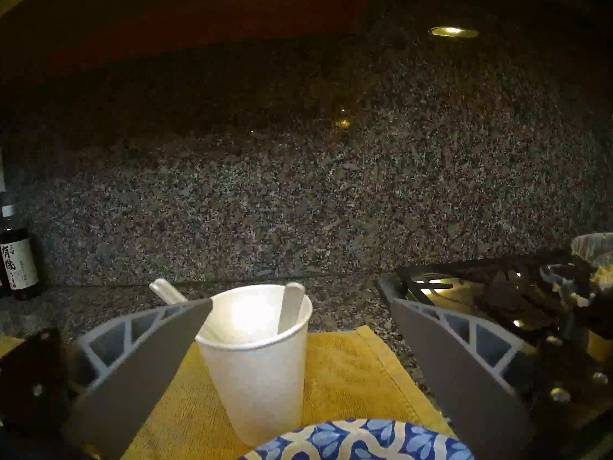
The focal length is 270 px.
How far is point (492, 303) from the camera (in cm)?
33.1
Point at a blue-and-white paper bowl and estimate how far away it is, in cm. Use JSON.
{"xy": [363, 448], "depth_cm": 14.8}
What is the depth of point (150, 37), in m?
0.39
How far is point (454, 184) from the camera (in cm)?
50.7
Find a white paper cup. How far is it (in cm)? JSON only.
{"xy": [257, 368], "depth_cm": 16.0}
